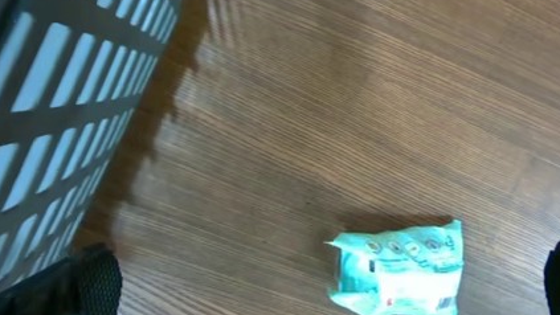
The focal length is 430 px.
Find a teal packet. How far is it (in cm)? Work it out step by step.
Location: (396, 269)
Endpoints: (339, 269), (462, 269)
Apparent span = 462 - 339 = 123 px
True span ≈ 9.6 cm
Distance = focal length * true span / apparent span = 430 * 9.6 / 123 = 33.6 cm
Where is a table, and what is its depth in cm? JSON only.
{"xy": [466, 46], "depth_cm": 36.1}
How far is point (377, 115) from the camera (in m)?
0.351
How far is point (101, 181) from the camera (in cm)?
31.4
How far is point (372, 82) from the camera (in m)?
0.349
